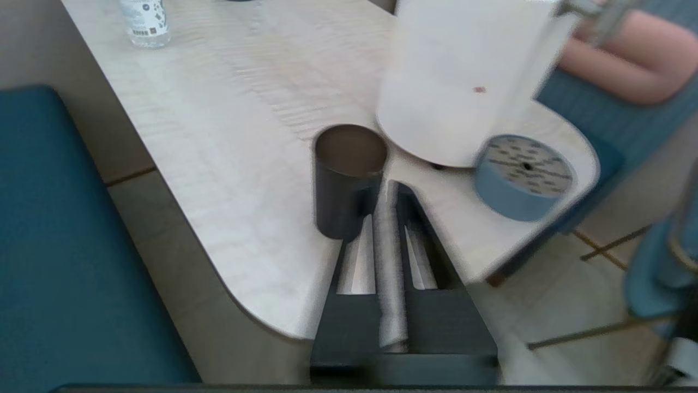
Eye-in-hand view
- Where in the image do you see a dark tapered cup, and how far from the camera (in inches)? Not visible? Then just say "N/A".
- (346, 179), 13.3 inches
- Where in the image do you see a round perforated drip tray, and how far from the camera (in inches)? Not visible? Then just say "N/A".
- (520, 177), 18.1 inches
